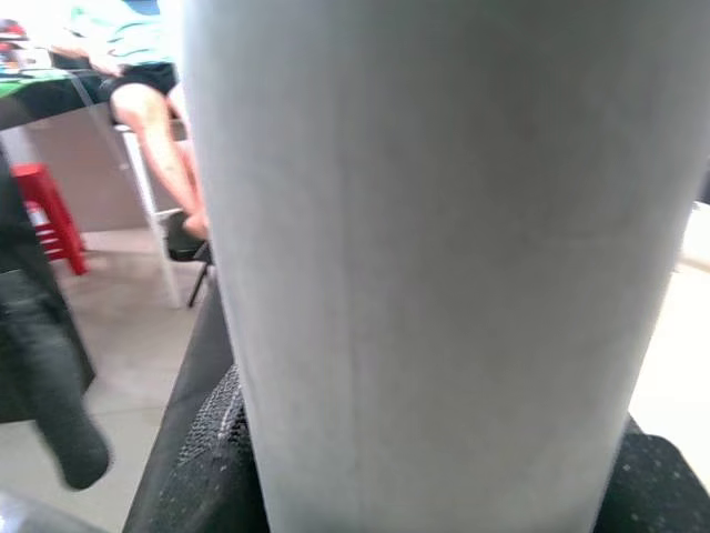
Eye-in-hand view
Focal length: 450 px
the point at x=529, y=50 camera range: 40 mm.
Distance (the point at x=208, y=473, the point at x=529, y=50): 62 mm.
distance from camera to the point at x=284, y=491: 62 mm.
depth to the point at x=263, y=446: 62 mm.
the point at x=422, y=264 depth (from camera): 48 mm.
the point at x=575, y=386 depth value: 55 mm.
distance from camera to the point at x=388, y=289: 49 mm.
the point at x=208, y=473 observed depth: 60 mm.
